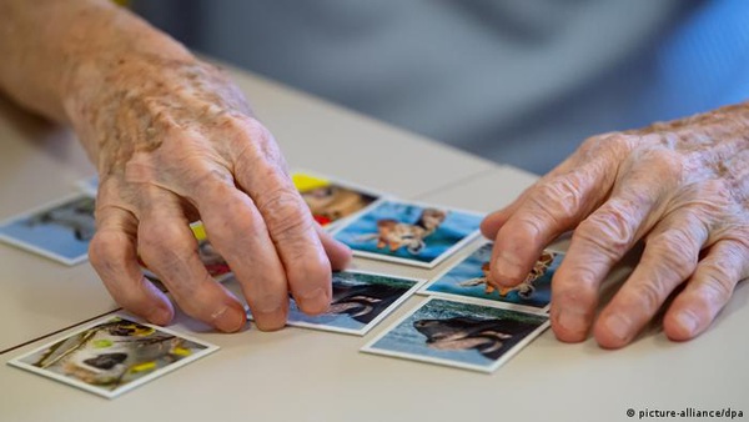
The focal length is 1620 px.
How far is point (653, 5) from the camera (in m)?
0.769
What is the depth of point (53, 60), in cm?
77.9
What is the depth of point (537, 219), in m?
0.611
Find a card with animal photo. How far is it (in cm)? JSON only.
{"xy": [112, 356], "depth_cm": 59.7}
